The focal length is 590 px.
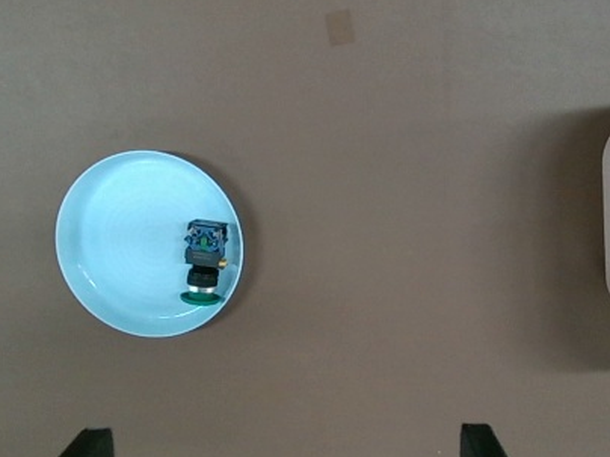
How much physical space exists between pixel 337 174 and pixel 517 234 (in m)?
0.18

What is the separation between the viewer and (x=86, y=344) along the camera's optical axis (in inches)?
24.21

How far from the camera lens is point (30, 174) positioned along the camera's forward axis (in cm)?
58.7

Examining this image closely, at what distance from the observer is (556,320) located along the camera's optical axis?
1.834 feet

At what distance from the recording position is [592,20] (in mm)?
506

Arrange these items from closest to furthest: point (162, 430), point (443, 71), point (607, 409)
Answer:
point (443, 71) < point (607, 409) < point (162, 430)

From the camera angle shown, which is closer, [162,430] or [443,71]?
[443,71]

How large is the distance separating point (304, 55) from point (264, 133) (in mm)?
81

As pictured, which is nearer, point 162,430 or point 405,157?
point 405,157

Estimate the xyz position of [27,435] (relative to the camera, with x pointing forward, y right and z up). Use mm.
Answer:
(642, -298, -222)

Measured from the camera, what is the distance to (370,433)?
23.65 inches

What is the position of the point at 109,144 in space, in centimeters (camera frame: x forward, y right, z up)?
(57.3, -18.9, 8.2)

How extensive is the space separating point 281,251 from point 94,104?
0.751 ft

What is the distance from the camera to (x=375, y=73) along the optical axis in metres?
0.53

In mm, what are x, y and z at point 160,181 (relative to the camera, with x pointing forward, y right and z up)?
(572, -139, 46)

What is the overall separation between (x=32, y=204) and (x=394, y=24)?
39.5cm

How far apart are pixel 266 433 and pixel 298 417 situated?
3.9 centimetres

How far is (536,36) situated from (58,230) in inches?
19.07

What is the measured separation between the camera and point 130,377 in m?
0.62

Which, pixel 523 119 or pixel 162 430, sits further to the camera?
pixel 162 430

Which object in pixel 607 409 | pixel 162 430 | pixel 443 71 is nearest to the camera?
pixel 443 71

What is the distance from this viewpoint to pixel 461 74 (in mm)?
526

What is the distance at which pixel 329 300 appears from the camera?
0.58 metres
